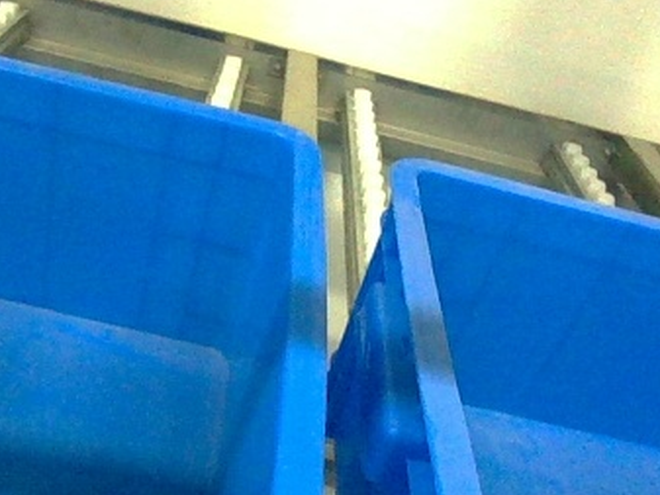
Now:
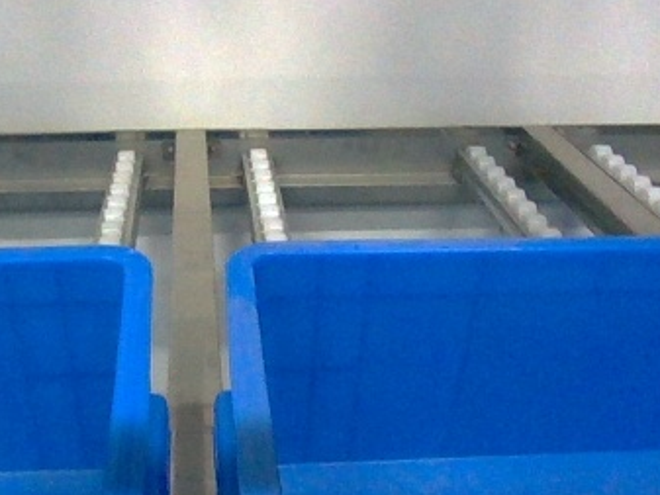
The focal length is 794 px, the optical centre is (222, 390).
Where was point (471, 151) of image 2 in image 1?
[567, 147]
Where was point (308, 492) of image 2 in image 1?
hidden
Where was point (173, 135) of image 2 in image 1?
[283, 53]
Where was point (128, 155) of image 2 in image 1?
[235, 61]
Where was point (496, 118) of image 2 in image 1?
[598, 120]
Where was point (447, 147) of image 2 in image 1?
[543, 138]
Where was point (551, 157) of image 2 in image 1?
[647, 172]
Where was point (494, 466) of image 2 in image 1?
[560, 436]
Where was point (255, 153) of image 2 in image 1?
[359, 93]
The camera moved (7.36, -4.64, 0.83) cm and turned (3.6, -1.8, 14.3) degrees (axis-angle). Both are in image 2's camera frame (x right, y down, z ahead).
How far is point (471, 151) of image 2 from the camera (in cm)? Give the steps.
Match in image 1: (567, 147)
Lens distortion: small
Corrected for the turn = (567, 147) rotated by (-3.6, 1.8, -14.3) degrees = (525, 118)
Disparity in x = 525 − 471 = 54 px
Pixels from centre = 525 − 222 = 303 px
Depth = (focal length × move right − pixels from centre × move ahead) ÷ disparity = (794 × 7.36 − 303 × 0.83) ÷ 54 = (5843.84 − 251.49) ÷ 54 = 5592.35 ÷ 54 = 103.6 cm
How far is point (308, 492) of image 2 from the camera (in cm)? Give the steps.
Match in image 1: hidden, so can't triangulate
Estimated depth ≈ 51.5 cm
